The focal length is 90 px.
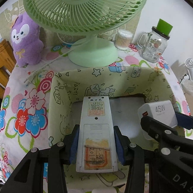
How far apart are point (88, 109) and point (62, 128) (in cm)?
4.4

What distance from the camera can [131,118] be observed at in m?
0.190

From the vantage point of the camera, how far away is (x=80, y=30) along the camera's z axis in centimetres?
14.5

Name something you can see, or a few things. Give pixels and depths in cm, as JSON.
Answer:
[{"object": "remote", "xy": [96, 125], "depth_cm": 10.9}]

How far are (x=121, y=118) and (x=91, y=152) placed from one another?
119 millimetres

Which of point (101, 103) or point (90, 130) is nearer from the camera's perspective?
point (90, 130)

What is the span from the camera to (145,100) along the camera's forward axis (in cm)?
20.4

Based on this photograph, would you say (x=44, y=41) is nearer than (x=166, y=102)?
No

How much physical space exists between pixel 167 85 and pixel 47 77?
0.975ft

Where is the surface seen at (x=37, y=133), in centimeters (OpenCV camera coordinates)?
(-13.9, 8.3, 16.6)

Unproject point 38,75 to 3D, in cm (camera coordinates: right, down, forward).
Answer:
(-18.5, -6.9, 24.2)

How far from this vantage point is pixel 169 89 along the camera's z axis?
126 mm

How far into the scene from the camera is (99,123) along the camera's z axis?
0.111 metres

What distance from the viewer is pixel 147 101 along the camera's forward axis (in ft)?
0.618

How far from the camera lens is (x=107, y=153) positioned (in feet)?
0.279

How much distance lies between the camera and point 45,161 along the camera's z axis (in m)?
0.057

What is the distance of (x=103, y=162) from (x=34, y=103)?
0.217 m

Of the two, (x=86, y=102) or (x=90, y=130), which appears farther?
(x=86, y=102)
